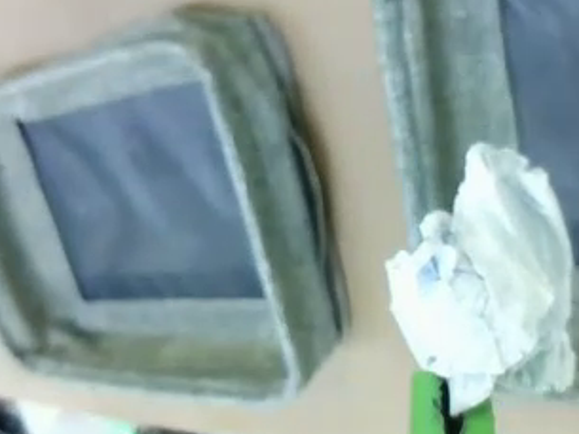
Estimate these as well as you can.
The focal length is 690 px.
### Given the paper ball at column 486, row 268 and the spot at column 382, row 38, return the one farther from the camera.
the spot at column 382, row 38

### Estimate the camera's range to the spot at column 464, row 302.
13 centimetres

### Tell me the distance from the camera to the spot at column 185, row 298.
51 centimetres

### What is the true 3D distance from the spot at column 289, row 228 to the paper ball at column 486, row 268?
27 centimetres

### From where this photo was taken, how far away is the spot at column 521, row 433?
43 centimetres

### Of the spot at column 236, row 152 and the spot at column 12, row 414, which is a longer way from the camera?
the spot at column 12, row 414

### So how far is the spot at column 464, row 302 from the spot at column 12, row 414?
266 centimetres

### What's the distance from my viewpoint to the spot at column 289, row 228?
40 centimetres

